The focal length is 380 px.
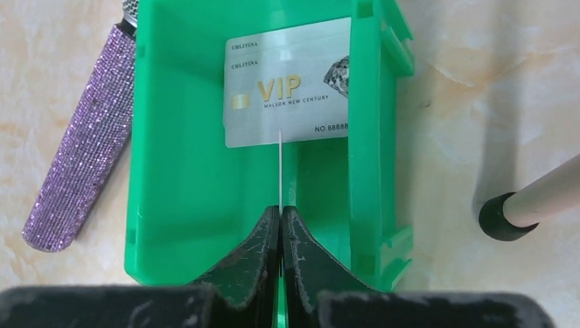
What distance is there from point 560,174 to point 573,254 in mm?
76

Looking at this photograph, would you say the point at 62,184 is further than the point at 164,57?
Yes

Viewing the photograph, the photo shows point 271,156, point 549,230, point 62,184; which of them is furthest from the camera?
point 62,184

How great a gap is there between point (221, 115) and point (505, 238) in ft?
0.522

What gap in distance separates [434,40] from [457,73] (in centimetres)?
2.2

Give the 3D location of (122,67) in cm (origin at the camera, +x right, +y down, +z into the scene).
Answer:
(-11.0, -6.3, 24.6)

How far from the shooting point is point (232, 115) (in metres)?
0.220

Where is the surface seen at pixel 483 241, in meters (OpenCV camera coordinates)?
(0.093, 0.038, 0.181)

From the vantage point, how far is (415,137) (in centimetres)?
19.8

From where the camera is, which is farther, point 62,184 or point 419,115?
point 62,184

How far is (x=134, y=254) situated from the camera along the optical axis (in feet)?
0.574

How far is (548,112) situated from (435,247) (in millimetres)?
83

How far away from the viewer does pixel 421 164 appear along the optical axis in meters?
0.196

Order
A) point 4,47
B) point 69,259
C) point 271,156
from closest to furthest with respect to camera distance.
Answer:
point 271,156, point 69,259, point 4,47

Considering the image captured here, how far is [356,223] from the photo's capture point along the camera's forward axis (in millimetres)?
130

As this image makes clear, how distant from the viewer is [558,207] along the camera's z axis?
12.0cm

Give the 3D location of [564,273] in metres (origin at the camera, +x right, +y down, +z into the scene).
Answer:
(0.122, 0.049, 0.166)

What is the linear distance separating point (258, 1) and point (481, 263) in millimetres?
165

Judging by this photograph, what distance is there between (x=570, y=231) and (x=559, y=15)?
0.326 feet

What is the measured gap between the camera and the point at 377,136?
0.129 m

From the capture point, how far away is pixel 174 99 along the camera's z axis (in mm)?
192

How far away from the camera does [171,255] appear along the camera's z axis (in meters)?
0.190

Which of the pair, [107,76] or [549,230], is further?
[107,76]
